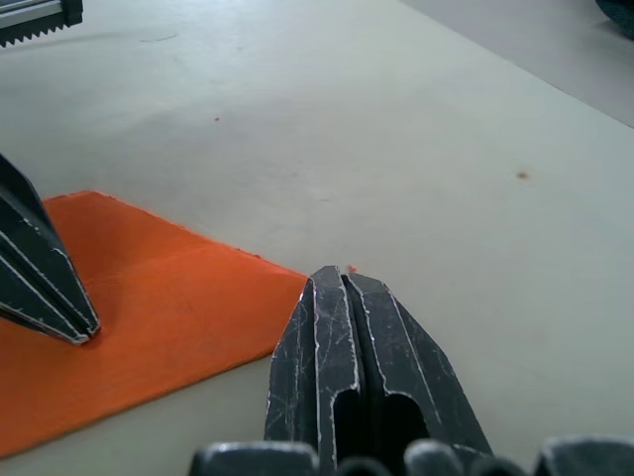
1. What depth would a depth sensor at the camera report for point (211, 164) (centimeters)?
13.6
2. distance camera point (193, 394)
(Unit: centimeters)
9.0
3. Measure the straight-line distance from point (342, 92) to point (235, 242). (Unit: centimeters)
9.0
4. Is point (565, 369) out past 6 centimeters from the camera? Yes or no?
yes
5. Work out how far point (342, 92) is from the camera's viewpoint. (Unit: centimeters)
16.7
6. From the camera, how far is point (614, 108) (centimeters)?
16.2
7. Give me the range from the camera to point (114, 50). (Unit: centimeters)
18.8
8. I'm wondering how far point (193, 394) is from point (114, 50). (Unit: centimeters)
17.6
